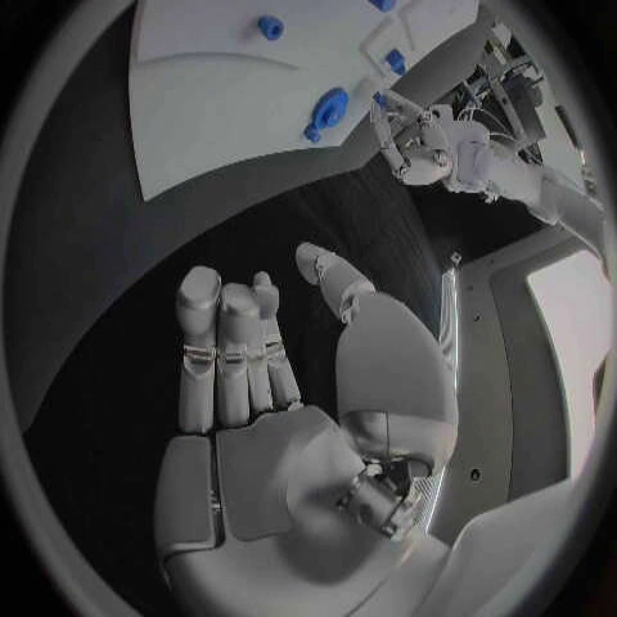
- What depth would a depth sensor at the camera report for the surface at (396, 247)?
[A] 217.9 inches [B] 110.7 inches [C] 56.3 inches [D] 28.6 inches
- [C]
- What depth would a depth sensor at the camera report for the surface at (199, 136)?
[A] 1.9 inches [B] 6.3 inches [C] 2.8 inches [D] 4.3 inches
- [D]
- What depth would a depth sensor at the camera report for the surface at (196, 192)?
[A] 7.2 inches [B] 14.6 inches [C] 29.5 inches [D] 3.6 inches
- [A]
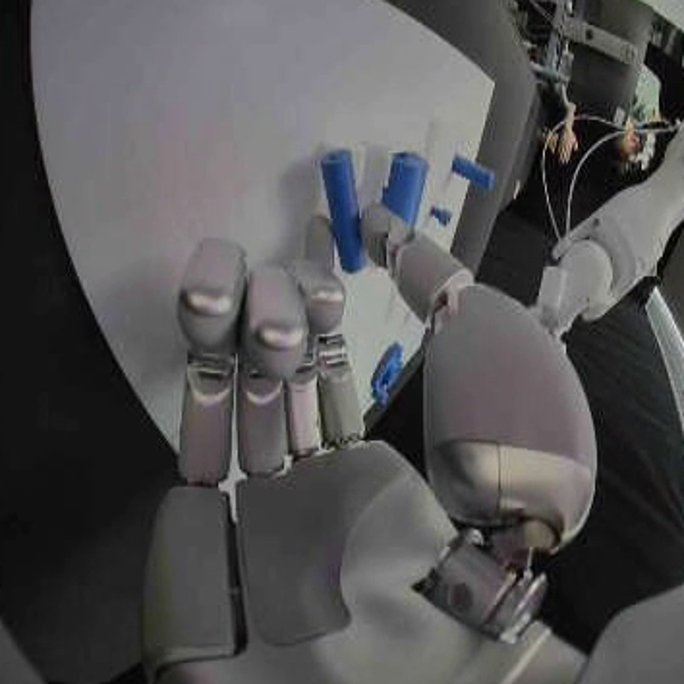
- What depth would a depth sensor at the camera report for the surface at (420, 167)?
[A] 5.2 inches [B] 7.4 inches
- [A]
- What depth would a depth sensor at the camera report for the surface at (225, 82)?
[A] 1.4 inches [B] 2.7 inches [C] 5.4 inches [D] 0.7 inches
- [B]
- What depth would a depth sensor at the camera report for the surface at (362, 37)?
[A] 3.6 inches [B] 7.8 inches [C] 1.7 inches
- [A]
